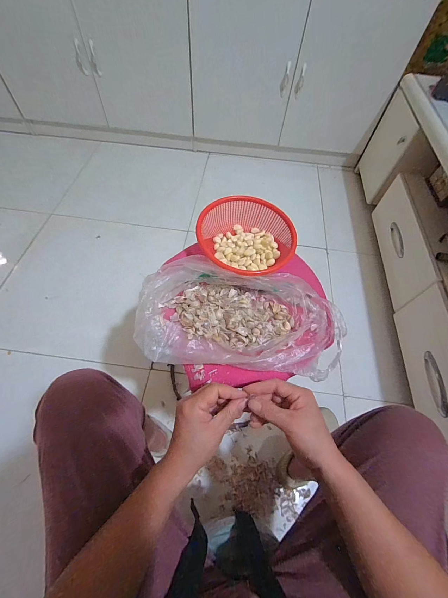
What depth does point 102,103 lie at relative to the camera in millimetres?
1165

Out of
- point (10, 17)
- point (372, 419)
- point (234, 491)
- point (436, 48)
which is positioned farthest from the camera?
point (436, 48)

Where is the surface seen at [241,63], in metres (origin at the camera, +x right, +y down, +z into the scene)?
(0.071, -0.949, 1.037)

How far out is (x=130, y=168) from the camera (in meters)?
1.299

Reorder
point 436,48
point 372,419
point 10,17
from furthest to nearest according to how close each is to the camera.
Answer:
point 436,48 → point 10,17 → point 372,419

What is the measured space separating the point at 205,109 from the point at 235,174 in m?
0.310

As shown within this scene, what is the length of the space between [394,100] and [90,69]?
4.230ft

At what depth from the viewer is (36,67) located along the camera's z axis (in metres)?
1.060

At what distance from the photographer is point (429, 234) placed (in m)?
0.827

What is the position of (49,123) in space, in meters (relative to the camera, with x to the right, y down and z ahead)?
(-0.832, -0.838, 1.229)

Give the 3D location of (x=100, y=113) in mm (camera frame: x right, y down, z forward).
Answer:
(-575, -861, 1200)

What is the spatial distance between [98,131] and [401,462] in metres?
1.619

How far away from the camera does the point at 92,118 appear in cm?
121.7

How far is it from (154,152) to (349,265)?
43.57 inches

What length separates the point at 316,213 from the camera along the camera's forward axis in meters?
1.207

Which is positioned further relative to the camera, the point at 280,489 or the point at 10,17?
the point at 10,17

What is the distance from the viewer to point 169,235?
1131 mm

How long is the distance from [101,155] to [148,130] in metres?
0.265

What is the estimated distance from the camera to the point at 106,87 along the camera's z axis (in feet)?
3.638

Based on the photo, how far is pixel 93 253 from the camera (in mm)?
992

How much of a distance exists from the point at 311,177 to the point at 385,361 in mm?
957

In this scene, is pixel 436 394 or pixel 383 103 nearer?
pixel 436 394

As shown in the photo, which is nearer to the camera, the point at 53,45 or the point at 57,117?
the point at 53,45
